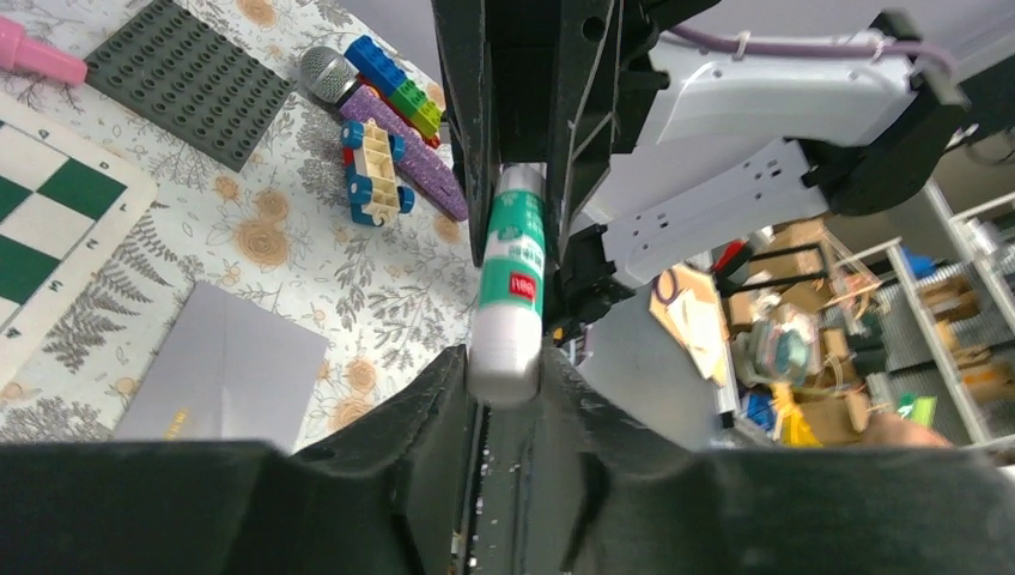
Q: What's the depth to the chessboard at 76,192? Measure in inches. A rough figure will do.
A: 14
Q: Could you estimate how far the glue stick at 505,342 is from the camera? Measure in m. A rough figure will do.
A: 0.13
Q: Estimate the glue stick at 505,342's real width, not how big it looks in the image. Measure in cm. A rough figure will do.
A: 2
